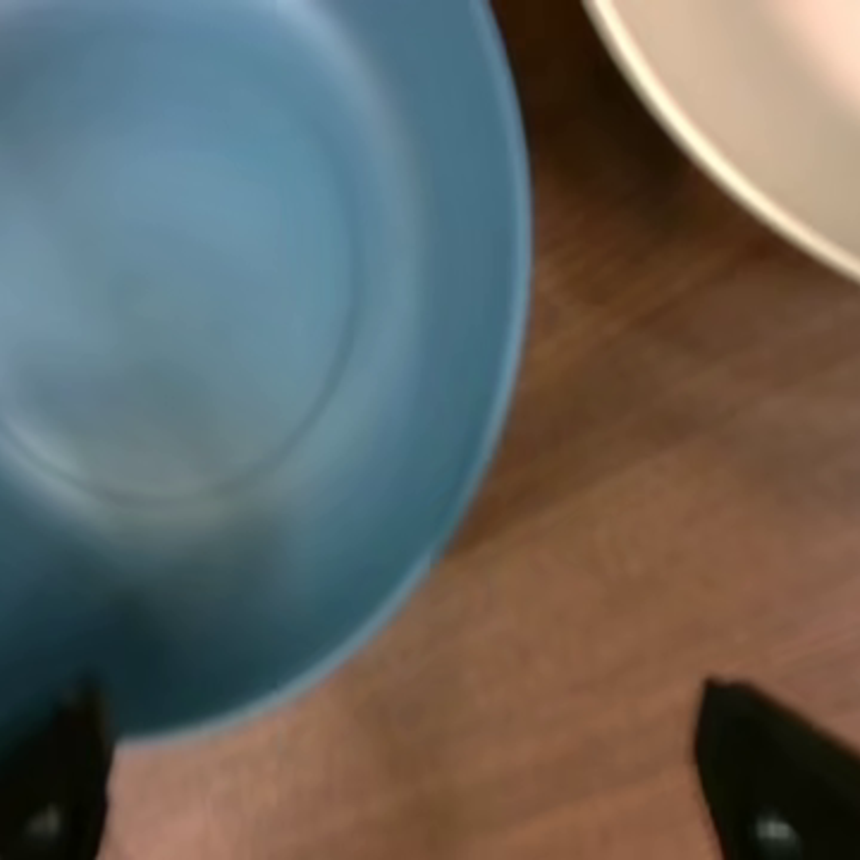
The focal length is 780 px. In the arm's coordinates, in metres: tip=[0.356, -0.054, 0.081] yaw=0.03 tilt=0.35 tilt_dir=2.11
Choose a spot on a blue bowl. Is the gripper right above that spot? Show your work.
Blue bowl: pixel (99, 247)
Where the gripper would land: (494, 528)
Offset right in the image ≈ -0.101 m
Offset up in the image ≈ 0.067 m
Image right, in the arm's axes = (cos(yaw), sin(yaw)) = (cos(0.03), sin(0.03)) = (1.000, 0.030)
Image up, in the arm's axes = (-sin(yaw), cos(yaw)) = (-0.030, 1.000)
Move = offset right × image right + offset up × image up = -0.101 × (1.000, 0.030) + 0.067 × (-0.030, 1.000) = (-0.103, 0.064) m
Goal = tip + move = (0.356, -0.054) + (-0.103, 0.064) = (0.253, 0.010) m
Distance to move = √((-0.103)² + 0.064²) = 0.121 m
Lined up (within 0.02 m)? 0.121 ≥ 0.02, so no
